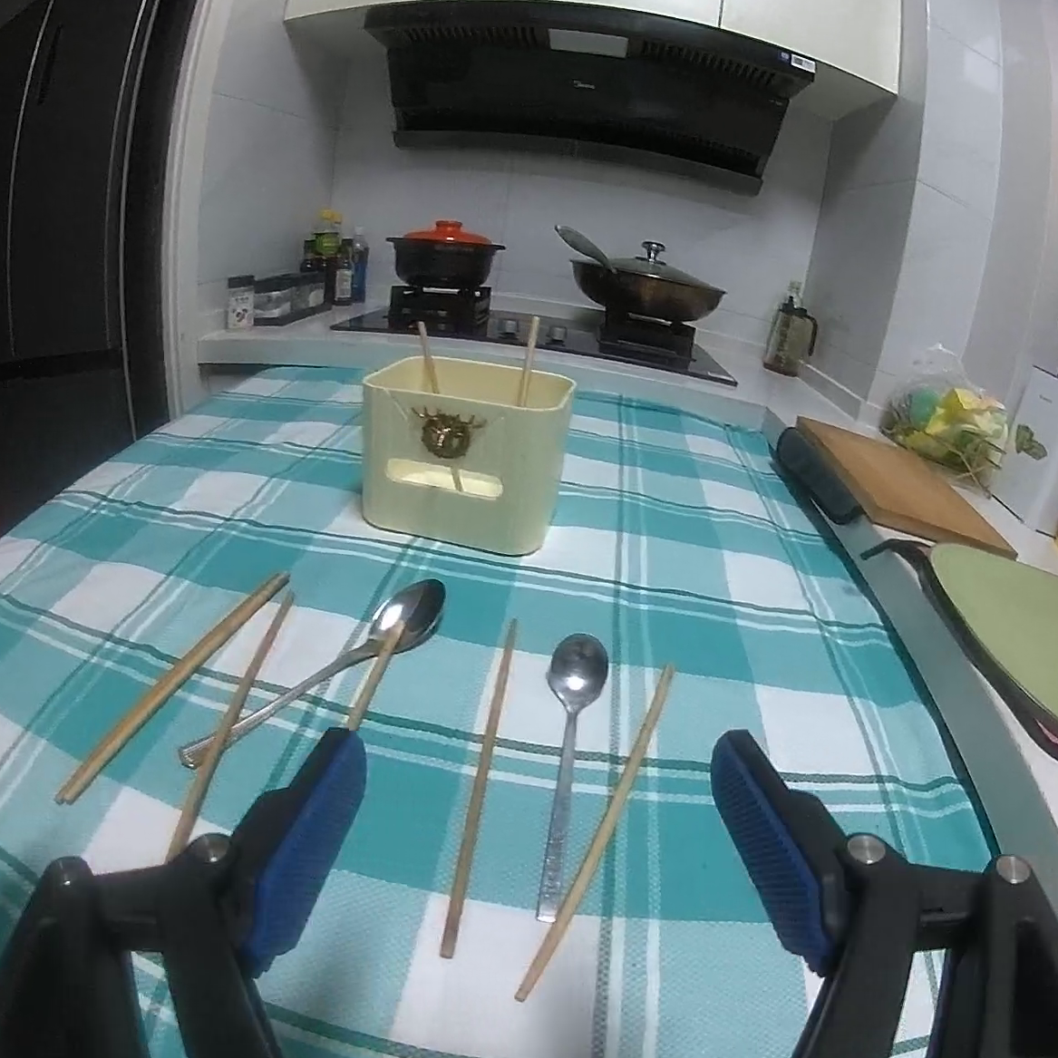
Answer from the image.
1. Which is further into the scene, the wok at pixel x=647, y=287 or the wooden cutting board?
The wok.
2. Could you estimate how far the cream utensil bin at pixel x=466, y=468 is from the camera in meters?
About 0.411 m.
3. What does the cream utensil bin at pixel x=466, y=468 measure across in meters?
0.158 m, roughly.
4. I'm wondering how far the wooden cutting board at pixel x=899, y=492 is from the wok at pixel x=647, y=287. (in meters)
~0.610 m
